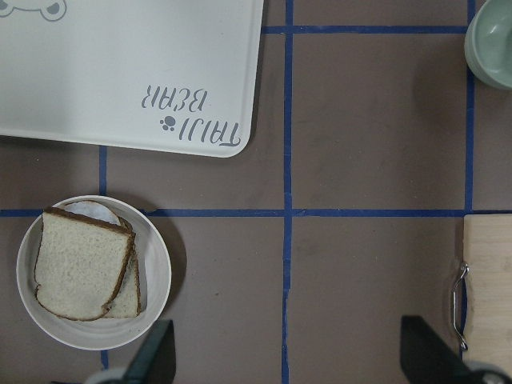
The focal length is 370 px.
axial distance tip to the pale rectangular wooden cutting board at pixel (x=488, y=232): 0.312 m
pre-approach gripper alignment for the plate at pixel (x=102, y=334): 0.218 m to the left; 0.165 m down
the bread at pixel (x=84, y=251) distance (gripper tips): 0.368 m
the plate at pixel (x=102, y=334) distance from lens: 0.490 m
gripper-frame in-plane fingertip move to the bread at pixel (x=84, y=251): 0.224 m to the left; 0.047 m down
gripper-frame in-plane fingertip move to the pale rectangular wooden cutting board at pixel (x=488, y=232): 0.281 m to the right; 0.028 m down
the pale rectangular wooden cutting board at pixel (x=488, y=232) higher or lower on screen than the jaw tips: higher
